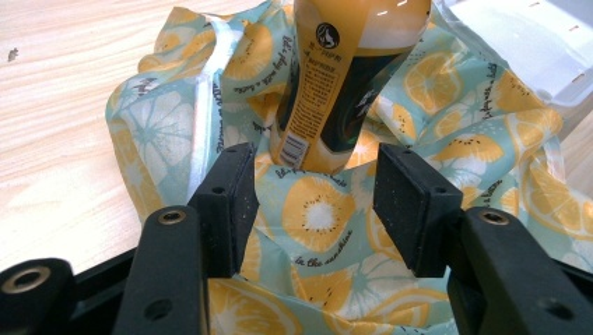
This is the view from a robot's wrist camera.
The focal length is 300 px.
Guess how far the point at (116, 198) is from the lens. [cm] 18.8
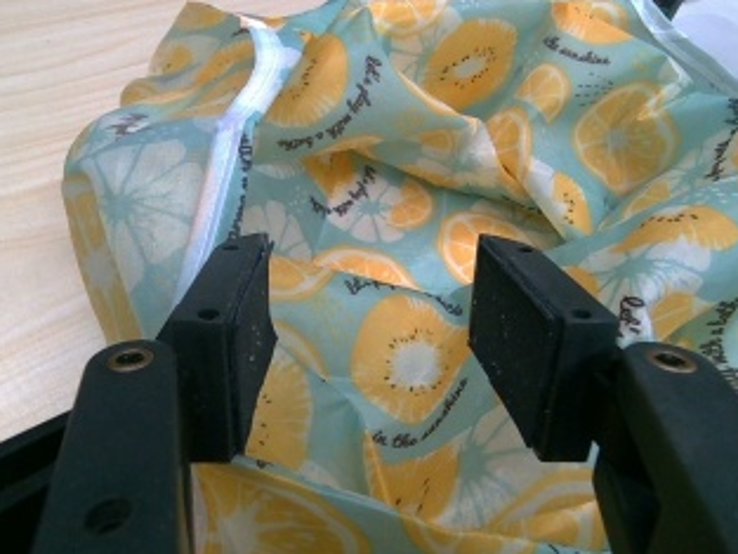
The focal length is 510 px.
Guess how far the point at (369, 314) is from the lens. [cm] 17.1
